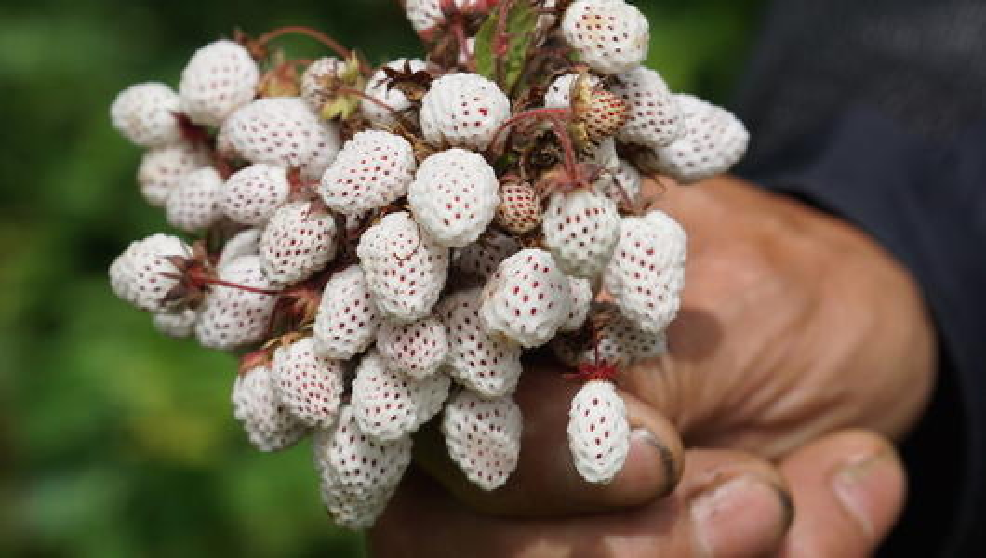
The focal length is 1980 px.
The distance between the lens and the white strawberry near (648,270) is 33 cm.
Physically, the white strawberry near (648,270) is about 2 cm in length.
